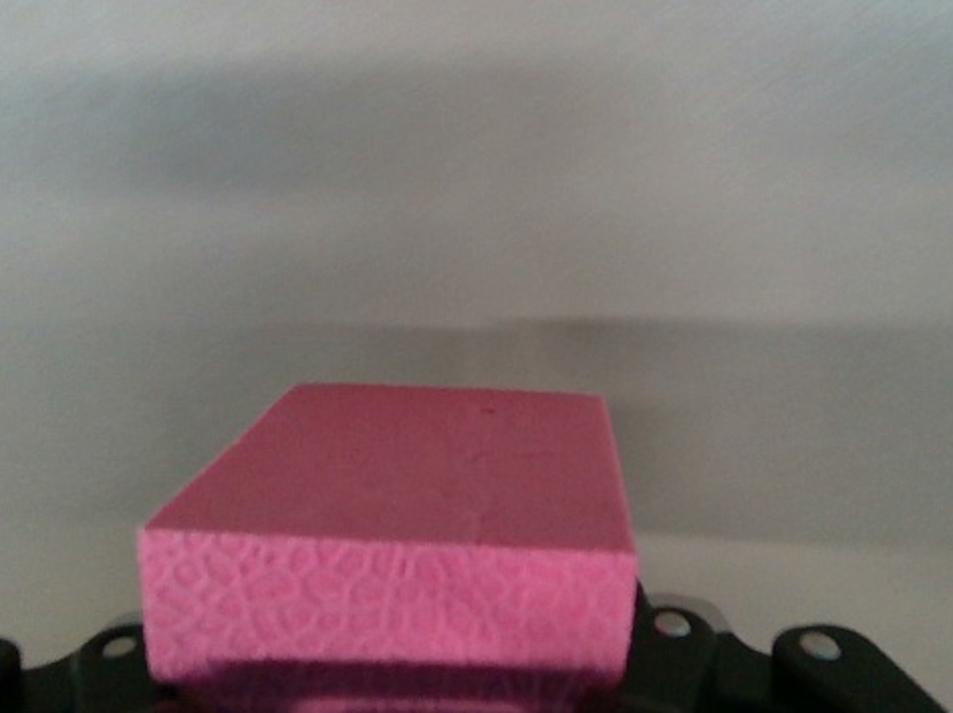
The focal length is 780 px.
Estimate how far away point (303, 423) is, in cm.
12.7
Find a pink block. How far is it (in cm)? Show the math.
Pixel: (397, 560)
Edges: (142, 562), (635, 562)
Apparent span = 635 − 142 = 493 px
Actual span ≈ 5.7 cm
Depth = focal length × actual span ÷ apparent span = 780 × 5.7 ÷ 493 = 9.0 cm
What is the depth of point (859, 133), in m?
0.18
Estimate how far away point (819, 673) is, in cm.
9.9
